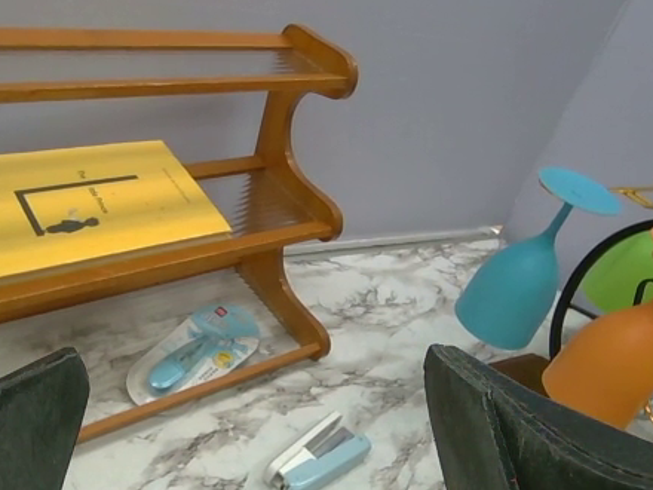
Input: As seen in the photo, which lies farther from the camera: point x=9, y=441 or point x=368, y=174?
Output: point x=368, y=174
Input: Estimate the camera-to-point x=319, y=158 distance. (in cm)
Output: 75.2 cm
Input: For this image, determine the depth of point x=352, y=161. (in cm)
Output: 78.4 cm
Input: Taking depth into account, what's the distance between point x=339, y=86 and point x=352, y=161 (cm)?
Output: 25.8 cm
